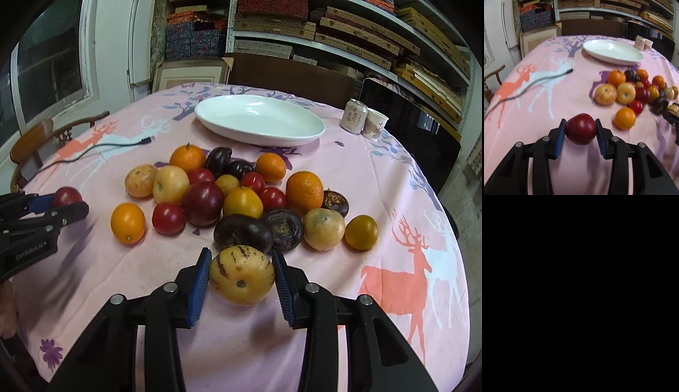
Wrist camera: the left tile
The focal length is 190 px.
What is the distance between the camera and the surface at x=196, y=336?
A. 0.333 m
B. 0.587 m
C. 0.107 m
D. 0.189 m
C.
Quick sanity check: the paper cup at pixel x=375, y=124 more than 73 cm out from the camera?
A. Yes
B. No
B.
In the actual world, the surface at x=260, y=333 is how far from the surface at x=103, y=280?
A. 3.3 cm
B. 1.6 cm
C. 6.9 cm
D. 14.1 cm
D.
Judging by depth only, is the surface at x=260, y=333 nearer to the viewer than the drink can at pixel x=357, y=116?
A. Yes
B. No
A.
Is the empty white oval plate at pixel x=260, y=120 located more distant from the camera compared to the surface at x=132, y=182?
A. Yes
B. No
A.
